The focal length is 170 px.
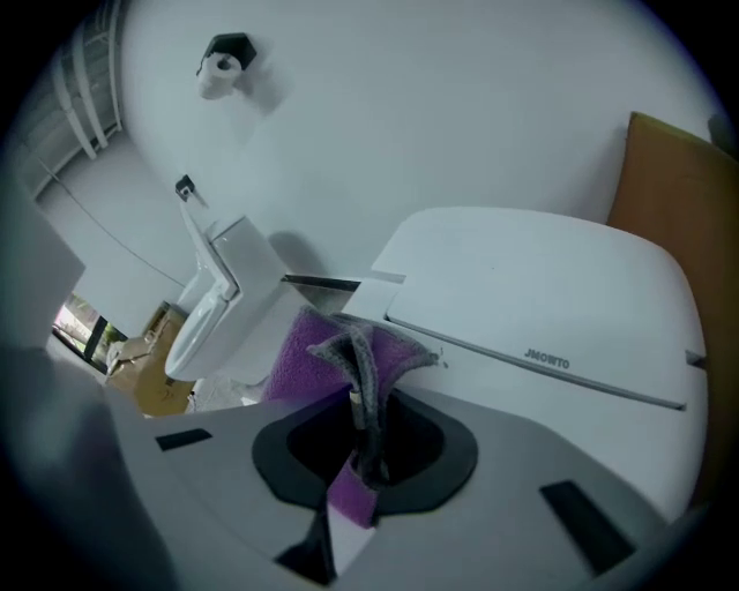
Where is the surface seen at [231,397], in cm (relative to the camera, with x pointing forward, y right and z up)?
(76.5, -80.8, -58.2)

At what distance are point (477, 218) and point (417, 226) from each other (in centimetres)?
7.7

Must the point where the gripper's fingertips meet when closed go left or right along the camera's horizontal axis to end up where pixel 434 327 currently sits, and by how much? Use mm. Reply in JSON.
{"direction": "right", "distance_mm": 57}

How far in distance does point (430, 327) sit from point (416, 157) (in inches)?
14.78

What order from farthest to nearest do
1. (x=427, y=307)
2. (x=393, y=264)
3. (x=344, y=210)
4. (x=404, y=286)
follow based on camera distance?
(x=344, y=210) > (x=393, y=264) > (x=404, y=286) > (x=427, y=307)

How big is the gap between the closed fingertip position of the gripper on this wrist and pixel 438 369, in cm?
5.5

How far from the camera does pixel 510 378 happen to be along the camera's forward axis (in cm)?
9.0

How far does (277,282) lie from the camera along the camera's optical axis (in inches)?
27.73

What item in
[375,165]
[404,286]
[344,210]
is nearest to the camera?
[404,286]

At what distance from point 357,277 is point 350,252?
6.27 inches

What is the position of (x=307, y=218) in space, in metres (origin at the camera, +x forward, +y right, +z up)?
(0.624, -0.248, 0.306)

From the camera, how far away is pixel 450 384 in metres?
0.104

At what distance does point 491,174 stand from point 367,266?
521 mm

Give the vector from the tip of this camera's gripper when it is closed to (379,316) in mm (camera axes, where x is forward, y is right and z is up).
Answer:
(54, 14, 35)

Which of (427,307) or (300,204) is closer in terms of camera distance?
(427,307)

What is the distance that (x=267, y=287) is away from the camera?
0.668 metres

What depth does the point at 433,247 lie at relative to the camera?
0.184 m

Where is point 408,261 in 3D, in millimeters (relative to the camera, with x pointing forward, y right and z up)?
(187, 41, 39)

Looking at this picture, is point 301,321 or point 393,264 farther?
point 393,264

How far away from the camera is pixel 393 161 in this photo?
0.340m

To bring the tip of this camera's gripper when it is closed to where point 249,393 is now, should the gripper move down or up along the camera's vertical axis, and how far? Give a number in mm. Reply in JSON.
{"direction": "down", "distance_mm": 458}

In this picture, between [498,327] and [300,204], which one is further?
[300,204]

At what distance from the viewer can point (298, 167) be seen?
448 mm

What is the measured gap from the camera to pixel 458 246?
0.171 m

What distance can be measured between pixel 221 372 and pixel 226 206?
0.896 m

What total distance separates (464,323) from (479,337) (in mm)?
16

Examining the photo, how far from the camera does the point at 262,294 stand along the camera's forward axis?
0.657m
